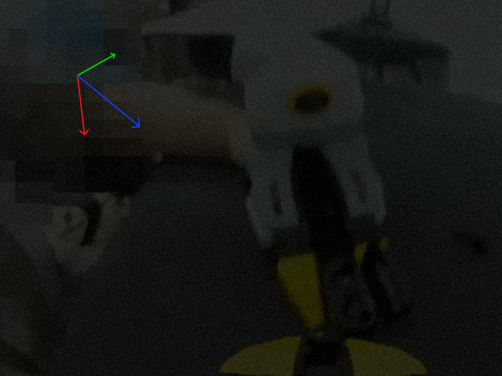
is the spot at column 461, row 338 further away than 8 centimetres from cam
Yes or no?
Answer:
yes
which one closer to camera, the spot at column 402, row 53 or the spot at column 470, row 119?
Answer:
It looks like the spot at column 470, row 119 is nearer.
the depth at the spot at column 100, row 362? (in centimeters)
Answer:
Roughly 15.7 centimetres from the viewpoint.
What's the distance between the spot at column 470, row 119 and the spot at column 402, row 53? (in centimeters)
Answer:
~77.3 centimetres
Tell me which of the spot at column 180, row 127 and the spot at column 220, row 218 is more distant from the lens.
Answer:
The spot at column 180, row 127 is the farther one.
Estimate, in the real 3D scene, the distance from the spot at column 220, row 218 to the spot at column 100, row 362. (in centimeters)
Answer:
It's about 14.5 centimetres.
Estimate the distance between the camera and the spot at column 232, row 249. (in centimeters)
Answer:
It's 23.0 centimetres away.
